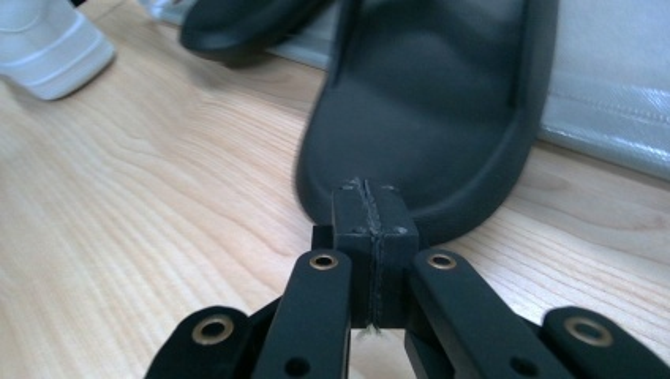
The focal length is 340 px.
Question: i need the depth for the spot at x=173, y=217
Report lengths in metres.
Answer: Maybe 0.197 m.

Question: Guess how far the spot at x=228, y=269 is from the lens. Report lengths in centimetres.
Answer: 16.9 cm from the camera.

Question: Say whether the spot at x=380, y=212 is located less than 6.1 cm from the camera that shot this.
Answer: no

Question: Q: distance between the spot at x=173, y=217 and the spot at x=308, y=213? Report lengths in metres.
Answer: Somewhere around 0.091 m.

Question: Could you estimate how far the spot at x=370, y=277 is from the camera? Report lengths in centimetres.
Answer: Roughly 8.0 cm from the viewpoint.

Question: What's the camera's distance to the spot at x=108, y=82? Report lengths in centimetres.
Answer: Close to 30.2 cm.

